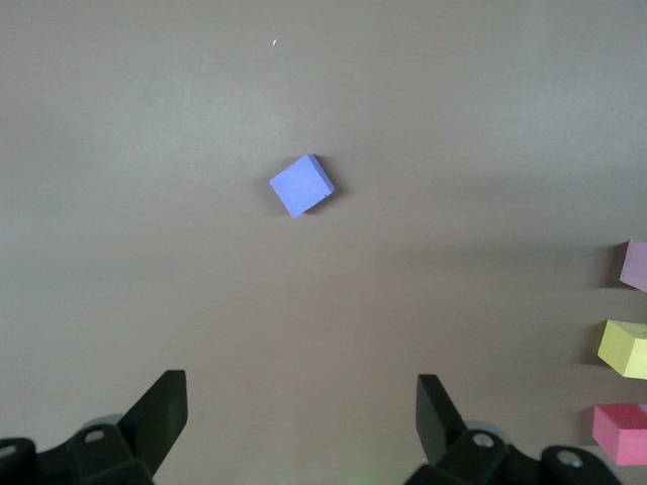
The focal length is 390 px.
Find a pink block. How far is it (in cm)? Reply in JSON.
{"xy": [619, 423], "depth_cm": 56.4}
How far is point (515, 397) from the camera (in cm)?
61.5
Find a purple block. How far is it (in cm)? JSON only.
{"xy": [301, 186], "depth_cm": 50.4}
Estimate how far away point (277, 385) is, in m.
0.642
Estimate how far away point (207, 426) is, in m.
0.672
